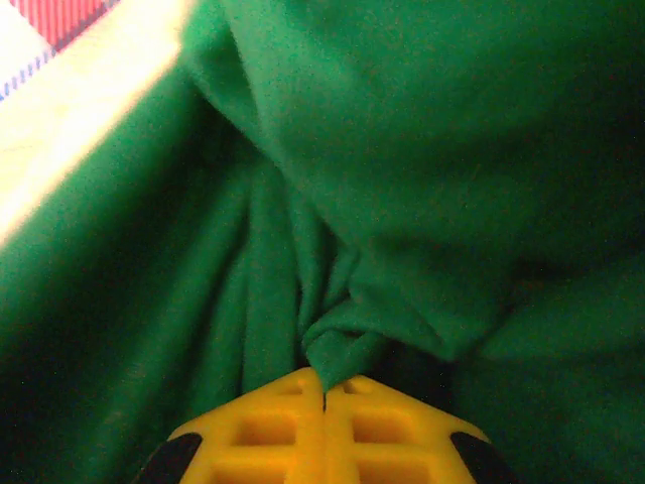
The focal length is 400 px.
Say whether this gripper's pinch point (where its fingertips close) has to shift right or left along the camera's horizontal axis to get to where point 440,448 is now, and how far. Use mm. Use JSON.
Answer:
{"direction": "right", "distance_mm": 17}

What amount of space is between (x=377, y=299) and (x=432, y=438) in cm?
3.7

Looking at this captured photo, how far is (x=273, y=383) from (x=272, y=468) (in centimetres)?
2.5

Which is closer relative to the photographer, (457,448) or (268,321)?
(457,448)

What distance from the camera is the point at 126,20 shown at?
45.1 centimetres

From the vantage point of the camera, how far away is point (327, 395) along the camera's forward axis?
7.7 cm

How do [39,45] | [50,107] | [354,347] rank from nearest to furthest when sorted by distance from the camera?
[354,347] < [50,107] < [39,45]

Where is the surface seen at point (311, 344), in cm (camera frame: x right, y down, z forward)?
(-0.1, 2.4, 9.4)

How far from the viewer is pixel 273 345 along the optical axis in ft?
0.33

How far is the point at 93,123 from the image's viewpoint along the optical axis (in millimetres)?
375

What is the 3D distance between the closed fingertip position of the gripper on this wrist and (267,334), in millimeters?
21

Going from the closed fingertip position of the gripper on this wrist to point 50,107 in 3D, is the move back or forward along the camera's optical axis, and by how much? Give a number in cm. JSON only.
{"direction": "forward", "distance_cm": 31.6}

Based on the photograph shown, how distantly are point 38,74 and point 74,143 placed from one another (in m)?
0.16

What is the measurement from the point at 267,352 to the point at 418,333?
38mm

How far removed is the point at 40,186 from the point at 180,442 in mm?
378

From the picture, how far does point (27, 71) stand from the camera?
1.511 ft

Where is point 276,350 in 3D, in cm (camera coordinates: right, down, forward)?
(-1.0, 2.7, 10.1)

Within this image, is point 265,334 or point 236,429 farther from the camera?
point 265,334

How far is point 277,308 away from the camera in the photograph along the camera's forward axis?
4.14 inches

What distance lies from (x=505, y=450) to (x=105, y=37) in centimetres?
53.6

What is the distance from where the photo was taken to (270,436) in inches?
2.85

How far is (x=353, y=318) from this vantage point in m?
0.09

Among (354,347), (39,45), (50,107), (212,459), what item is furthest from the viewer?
(39,45)

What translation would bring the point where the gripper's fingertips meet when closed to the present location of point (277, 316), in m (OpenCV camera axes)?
(-0.012, -0.016, 0.012)

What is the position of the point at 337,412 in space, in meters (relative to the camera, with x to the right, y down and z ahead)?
(0.003, 0.030, 0.070)

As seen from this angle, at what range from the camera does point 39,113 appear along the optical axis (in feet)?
1.34

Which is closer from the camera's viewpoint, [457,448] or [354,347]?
[457,448]
